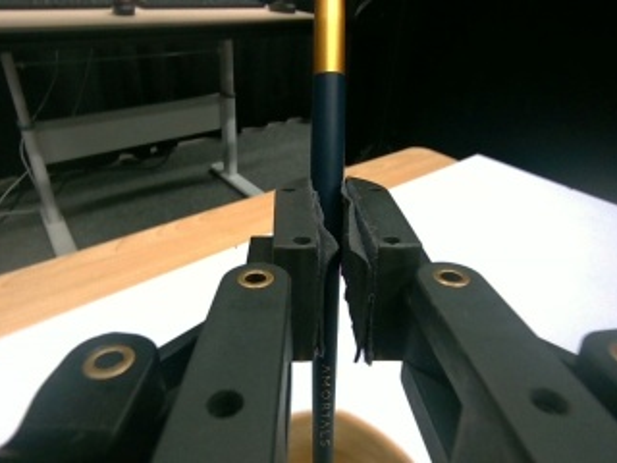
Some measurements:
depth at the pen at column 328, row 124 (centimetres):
10.1
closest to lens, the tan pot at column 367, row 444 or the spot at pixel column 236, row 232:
tan pot at column 367, row 444
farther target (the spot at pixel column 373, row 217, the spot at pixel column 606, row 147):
spot at pixel column 606, row 147
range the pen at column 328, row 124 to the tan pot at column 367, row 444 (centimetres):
11.2
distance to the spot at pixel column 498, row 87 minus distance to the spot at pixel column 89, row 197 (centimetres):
-77.8
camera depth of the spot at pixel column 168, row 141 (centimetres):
213.5
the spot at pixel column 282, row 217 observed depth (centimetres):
8.7
